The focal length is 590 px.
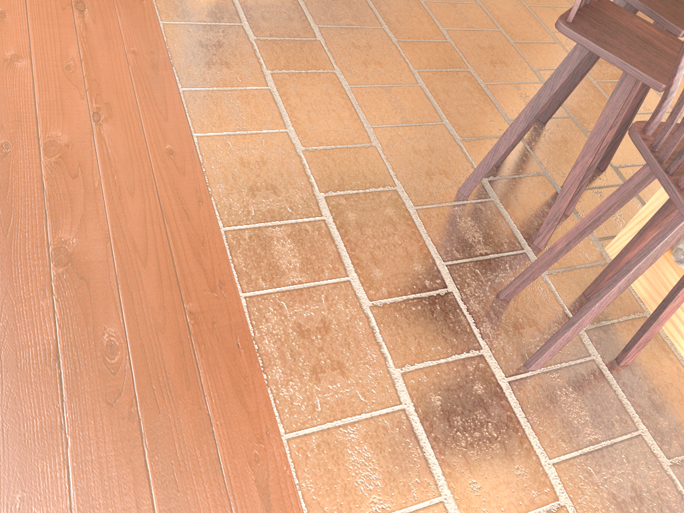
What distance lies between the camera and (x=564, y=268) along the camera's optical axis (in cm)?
250

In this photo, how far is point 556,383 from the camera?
2127 millimetres

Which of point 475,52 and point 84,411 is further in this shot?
point 475,52

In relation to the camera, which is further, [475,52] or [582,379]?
[475,52]

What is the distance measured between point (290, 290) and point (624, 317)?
4.52 feet

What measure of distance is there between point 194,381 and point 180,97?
136 cm

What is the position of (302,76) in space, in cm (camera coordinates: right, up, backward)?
(-19, 88, -291)

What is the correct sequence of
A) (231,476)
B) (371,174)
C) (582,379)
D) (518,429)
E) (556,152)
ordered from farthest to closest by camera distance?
(556,152) > (371,174) > (582,379) > (518,429) > (231,476)

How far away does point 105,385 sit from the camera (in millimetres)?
1739

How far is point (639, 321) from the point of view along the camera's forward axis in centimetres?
242

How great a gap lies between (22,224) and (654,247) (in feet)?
6.58

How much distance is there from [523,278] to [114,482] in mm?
1514

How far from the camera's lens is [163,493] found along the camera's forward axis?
1.60m

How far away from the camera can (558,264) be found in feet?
8.24

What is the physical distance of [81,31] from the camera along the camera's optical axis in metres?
2.72

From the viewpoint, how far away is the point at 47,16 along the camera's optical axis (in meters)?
2.73

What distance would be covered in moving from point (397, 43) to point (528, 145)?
95cm

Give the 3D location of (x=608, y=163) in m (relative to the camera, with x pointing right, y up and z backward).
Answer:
(1.34, 0.47, -2.99)

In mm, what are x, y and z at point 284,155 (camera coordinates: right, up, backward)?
(-246, 428, -2524)

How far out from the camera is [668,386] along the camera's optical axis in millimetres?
2241

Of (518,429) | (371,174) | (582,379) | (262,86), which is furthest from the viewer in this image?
(262,86)

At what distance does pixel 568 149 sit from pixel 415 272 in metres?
1.32

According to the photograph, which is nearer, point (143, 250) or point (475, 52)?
point (143, 250)
